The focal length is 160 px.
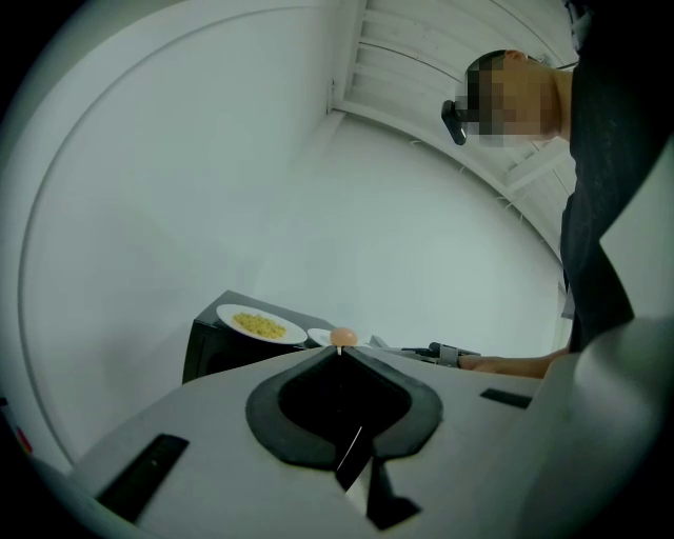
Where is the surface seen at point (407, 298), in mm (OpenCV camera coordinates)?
(453, 199, 992)

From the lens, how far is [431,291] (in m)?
1.02

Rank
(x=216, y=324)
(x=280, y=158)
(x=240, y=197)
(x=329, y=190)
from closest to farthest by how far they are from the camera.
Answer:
(x=216, y=324) → (x=240, y=197) → (x=280, y=158) → (x=329, y=190)

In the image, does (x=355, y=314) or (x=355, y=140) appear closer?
(x=355, y=314)

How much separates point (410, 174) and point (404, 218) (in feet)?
1.45

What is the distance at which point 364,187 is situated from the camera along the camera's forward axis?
1.07 metres

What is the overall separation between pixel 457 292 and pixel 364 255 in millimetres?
790

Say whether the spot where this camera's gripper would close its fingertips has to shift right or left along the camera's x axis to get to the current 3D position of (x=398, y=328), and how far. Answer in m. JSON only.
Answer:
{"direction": "right", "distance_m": 0.382}

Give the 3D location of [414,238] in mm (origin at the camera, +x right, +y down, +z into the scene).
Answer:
(541, -214, 1058)

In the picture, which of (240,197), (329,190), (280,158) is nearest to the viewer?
(240,197)

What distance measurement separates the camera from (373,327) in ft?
3.09

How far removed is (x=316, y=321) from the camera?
54.5 centimetres

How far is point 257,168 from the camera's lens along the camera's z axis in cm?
69.6

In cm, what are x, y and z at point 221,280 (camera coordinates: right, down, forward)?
(-61.8, 6.4, 73.0)

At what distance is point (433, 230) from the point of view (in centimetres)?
108.9

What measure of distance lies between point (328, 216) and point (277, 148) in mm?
521

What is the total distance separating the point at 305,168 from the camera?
1020 mm

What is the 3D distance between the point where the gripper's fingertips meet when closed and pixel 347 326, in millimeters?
872

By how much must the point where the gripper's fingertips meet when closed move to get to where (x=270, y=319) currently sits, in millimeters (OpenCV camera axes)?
(-141, 46, 176)

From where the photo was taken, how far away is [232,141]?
464 mm

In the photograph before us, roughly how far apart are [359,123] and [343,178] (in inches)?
28.57

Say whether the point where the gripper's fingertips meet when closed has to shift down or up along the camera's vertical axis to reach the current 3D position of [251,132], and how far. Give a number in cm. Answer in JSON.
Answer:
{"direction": "up", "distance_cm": 66.4}

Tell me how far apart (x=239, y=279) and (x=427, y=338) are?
50.12 inches

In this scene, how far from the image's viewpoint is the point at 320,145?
1.07 meters

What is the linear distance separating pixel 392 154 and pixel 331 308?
1345 mm

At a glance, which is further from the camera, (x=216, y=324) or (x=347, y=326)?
(x=347, y=326)

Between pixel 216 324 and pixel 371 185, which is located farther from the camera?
pixel 371 185
